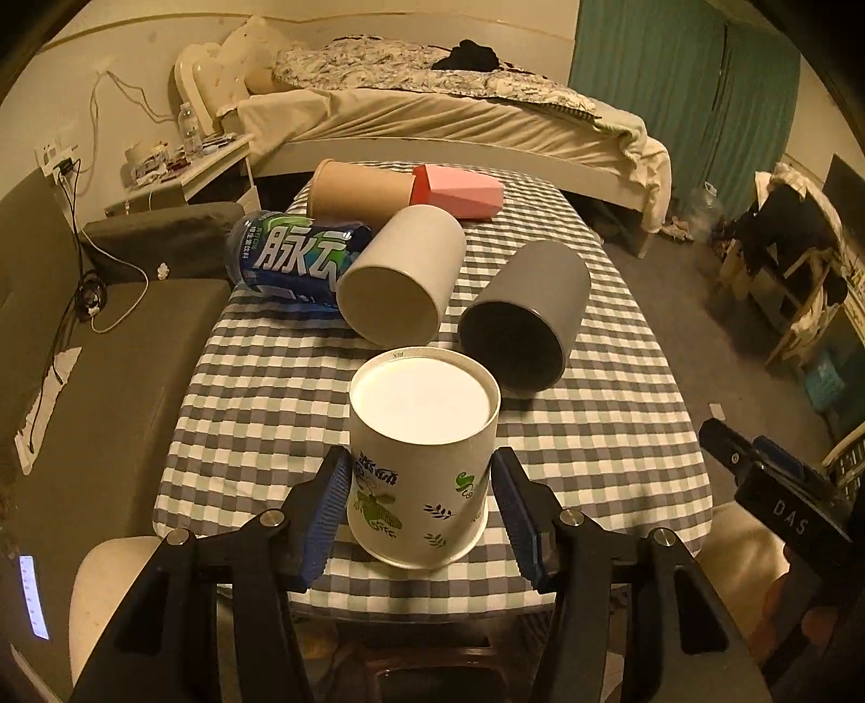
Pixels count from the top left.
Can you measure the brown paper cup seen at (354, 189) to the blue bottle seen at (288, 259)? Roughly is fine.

93 mm

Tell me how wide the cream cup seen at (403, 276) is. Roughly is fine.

64 mm

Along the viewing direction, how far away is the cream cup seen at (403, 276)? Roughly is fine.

185 mm

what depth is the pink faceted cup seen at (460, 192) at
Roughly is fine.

313 mm

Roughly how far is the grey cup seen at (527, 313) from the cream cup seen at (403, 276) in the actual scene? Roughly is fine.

74 mm

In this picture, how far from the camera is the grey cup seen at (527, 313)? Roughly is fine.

180 mm

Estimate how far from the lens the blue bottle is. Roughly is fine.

213 mm

